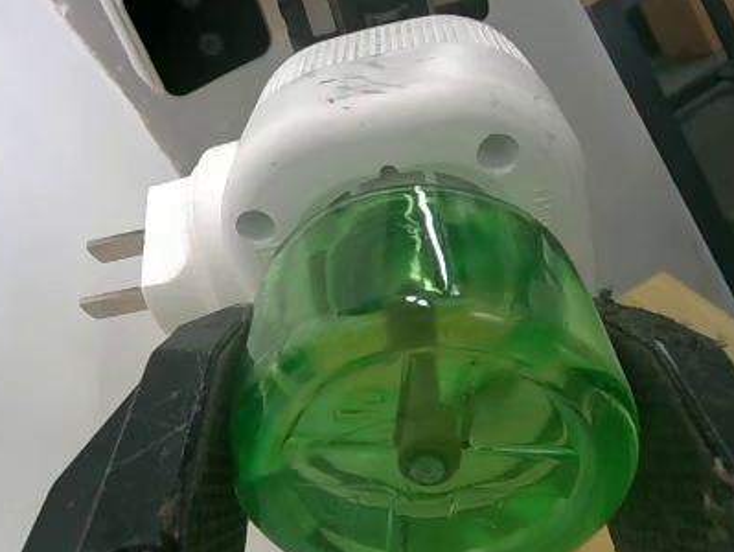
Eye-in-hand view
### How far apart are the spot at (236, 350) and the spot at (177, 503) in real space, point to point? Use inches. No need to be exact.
1 inch.

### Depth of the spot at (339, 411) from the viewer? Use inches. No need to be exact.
3 inches.

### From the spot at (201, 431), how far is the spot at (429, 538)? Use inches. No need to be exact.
1 inch.

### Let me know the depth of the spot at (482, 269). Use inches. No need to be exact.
3 inches.

